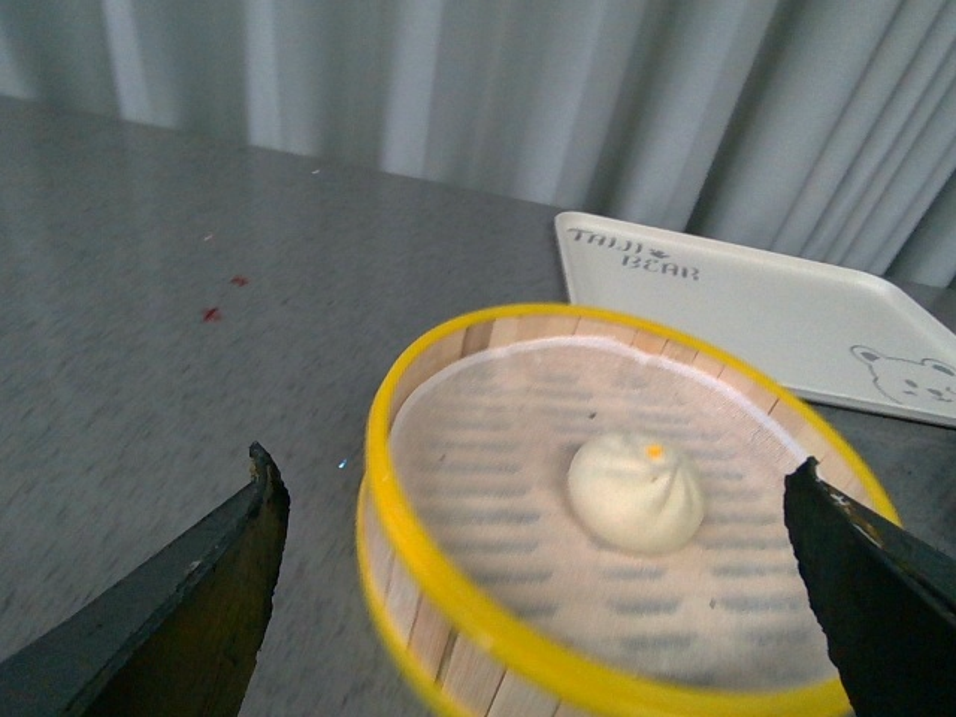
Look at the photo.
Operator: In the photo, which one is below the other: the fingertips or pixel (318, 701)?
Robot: pixel (318, 701)
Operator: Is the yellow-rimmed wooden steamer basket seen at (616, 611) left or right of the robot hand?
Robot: right
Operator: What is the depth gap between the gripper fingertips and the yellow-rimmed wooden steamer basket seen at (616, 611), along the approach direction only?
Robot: 6.6 cm
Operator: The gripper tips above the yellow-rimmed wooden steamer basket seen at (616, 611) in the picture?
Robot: yes
